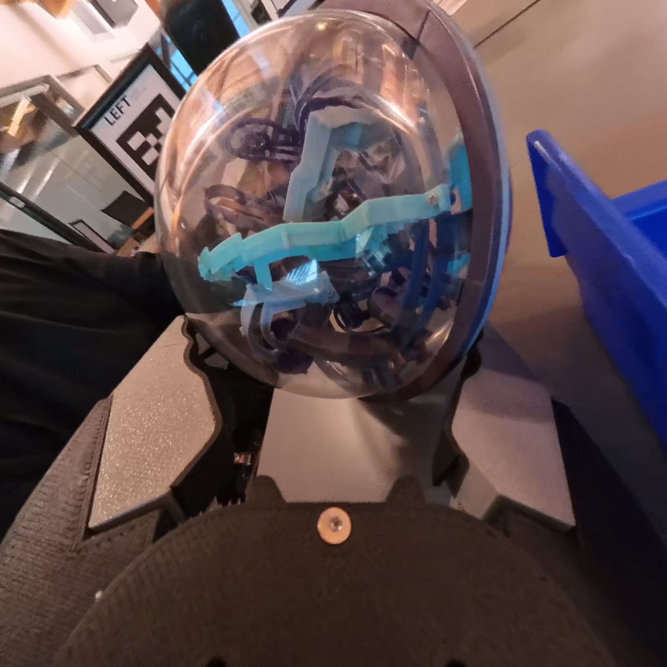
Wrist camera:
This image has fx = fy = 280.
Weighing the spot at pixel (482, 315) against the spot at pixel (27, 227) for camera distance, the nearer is the spot at pixel (482, 315).
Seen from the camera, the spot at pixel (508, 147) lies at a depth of 0.263 metres.
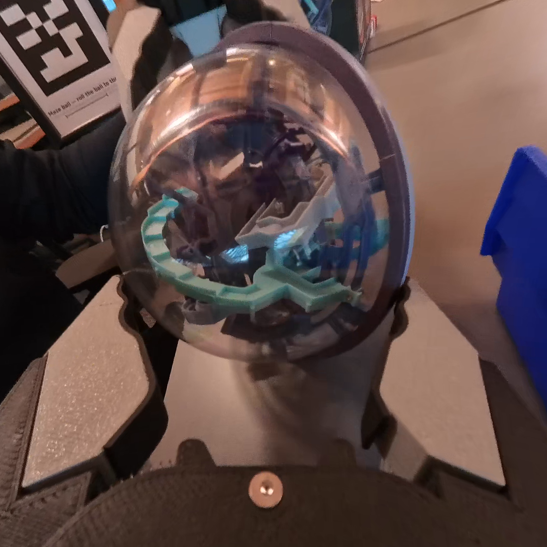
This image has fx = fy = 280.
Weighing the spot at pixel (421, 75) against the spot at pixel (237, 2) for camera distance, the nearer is the spot at pixel (237, 2).
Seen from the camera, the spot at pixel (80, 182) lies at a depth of 0.365 metres.
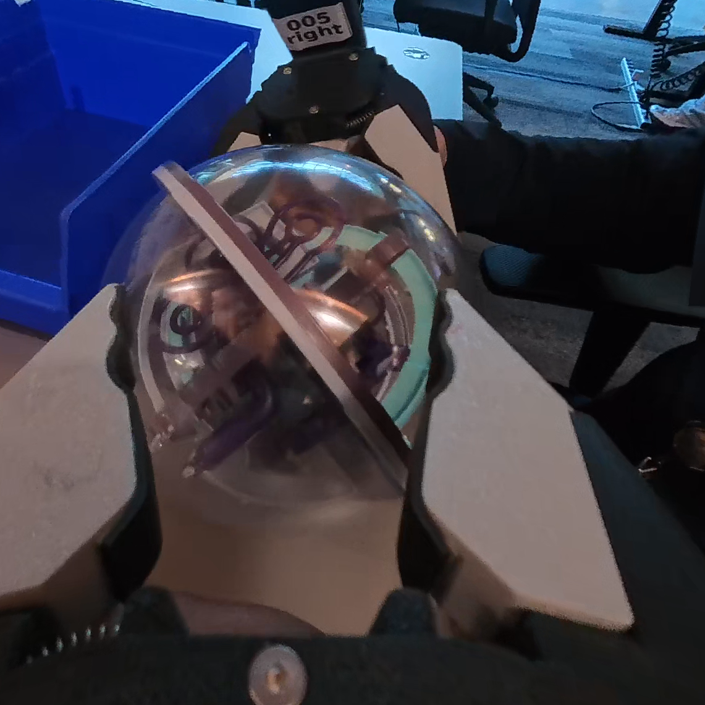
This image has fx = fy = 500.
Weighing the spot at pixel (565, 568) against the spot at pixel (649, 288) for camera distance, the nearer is the spot at pixel (565, 568).
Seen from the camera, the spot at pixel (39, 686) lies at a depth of 0.047 metres.
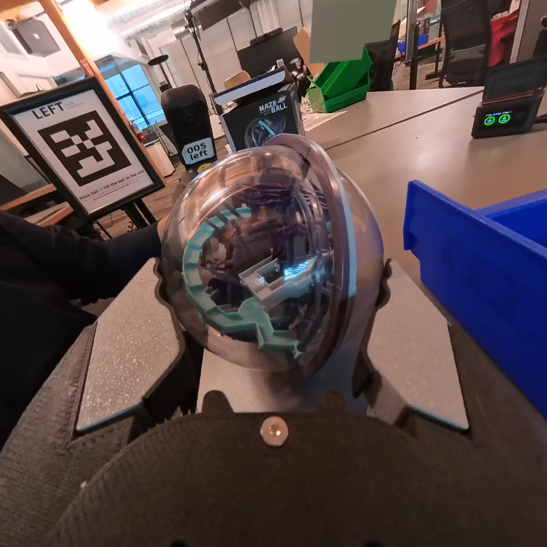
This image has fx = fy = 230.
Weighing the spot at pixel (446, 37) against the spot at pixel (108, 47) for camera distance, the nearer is the spot at pixel (446, 37).
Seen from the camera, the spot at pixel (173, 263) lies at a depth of 0.128 metres.
